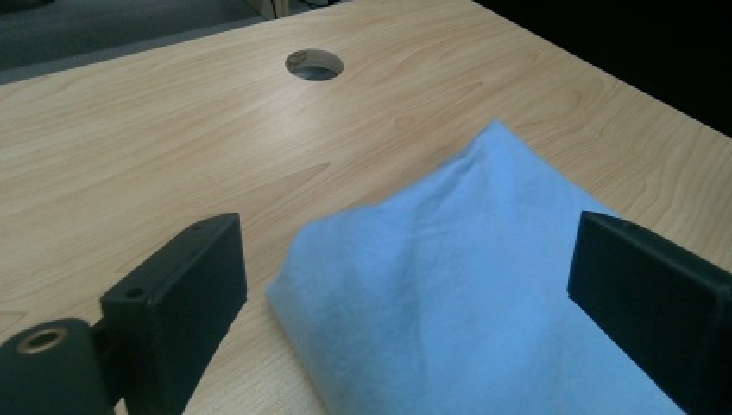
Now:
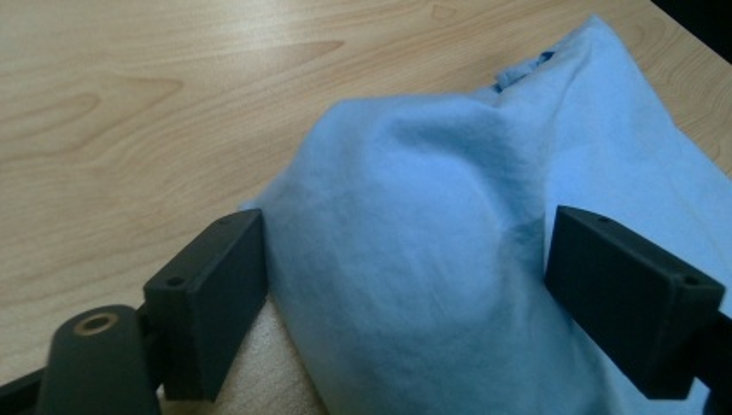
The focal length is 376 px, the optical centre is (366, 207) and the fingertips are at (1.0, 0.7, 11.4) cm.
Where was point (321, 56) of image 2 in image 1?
[315, 176]
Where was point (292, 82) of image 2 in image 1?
[296, 199]
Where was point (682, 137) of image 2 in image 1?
[579, 192]
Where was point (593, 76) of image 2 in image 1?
[489, 167]
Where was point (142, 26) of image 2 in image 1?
[205, 181]
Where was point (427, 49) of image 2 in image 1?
[390, 154]
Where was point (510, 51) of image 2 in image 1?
[457, 140]
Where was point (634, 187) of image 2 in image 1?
[514, 242]
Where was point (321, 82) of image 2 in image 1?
[315, 195]
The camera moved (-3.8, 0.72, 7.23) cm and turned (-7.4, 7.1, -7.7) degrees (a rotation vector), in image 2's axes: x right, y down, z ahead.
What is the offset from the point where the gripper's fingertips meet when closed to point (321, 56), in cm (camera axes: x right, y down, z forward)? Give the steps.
Same point in image 1: (315, 176)
Lens distortion: small
Without the rotation = (315, 176) rotated by (7.4, -7.1, 7.7) degrees = (273, 115)
Disparity in y = 115 - 56 = 59 px
Pixels from centre = 115 - 207 = -92 px
Depth = (focal length * move down - pixels from centre * move ahead) / disparity = (376 * 0.72 - (-92) * 7.23) / 59 = (270.72 - (-665.16)) / 59 = 935.88 / 59 = 15.9 cm
Right of the camera = (x - centre x) * depth / focal length = (321 - 366) * 15.9 / 376 = -1.9 cm
Down from the camera = (y - centre y) * depth / focal length = (56 - 207) * 15.9 / 376 = -6.4 cm
From the fingertips = (right, down, depth) - fingertips = (-1.9, -6.4, 15.9) - (1.0, 0.7, 11.4) = (-2.9, -7.1, 4.5) cm
Between the fingers? no
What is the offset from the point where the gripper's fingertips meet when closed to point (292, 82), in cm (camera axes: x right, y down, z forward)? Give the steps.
Same point in image 1: (296, 199)
Lens distortion: small
Without the rotation = (296, 199) rotated by (7.4, -7.1, 7.7) degrees = (250, 136)
Disparity in y = 136 - 82 = 54 px
Pixels from centre = 136 - 207 = -71 px
Depth = (focal length * move down - pixels from centre * move ahead) / disparity = (376 * 0.72 - (-71) * 7.23) / 54 = (270.72 - (-513.33)) / 54 = 784.05 / 54 = 14.5 cm
Right of the camera = (x - centre x) * depth / focal length = (292 - 366) * 14.5 / 376 = -2.9 cm
Down from the camera = (y - centre y) * depth / focal length = (82 - 207) * 14.5 / 376 = -4.8 cm
From the fingertips = (right, down, depth) - fingertips = (-2.9, -4.8, 14.5) - (1.0, 0.7, 11.4) = (-3.9, -5.5, 3.1) cm
Between the fingers? no
